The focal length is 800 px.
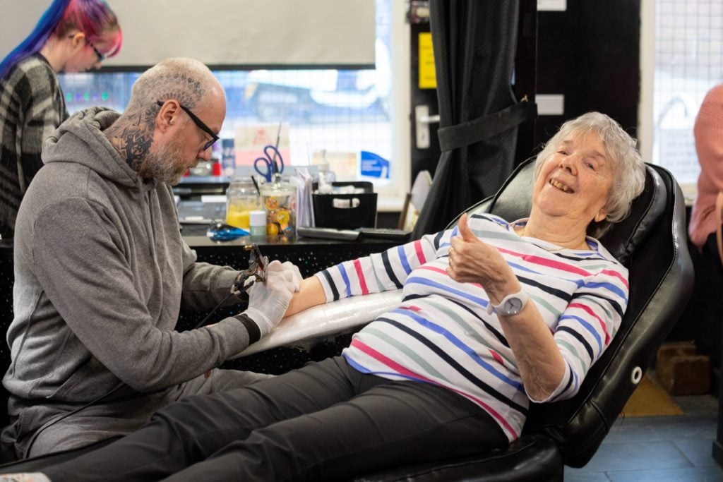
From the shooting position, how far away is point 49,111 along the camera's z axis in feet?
8.26

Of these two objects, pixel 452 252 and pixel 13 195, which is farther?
pixel 13 195

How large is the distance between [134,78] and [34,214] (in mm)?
2516

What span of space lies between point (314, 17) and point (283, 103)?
45cm

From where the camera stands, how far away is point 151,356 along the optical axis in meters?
1.60

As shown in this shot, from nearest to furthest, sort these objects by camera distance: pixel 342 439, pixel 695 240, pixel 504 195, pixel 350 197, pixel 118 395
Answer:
pixel 342 439
pixel 118 395
pixel 504 195
pixel 350 197
pixel 695 240

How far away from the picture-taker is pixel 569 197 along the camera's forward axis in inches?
73.8

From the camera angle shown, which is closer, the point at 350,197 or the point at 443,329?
the point at 443,329

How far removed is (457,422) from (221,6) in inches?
109

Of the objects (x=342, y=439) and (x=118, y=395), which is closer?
(x=342, y=439)

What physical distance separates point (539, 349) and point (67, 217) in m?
0.94

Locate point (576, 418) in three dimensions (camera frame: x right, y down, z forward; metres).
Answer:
(0.42, 0.35, 1.57)

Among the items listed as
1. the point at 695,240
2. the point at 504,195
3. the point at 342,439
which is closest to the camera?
the point at 342,439

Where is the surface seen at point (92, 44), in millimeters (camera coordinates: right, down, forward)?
(-909, -665, 2705)

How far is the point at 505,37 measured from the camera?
2.47 m

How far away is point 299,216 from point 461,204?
1.78ft

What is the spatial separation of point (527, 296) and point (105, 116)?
1010mm

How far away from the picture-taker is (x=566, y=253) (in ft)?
5.95

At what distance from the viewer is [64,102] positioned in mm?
2693

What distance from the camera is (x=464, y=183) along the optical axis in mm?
2557

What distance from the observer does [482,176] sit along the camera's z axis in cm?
256

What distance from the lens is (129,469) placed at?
1405 millimetres

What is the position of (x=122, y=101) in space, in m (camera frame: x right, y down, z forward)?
(-1.18, -0.69, 3.95)
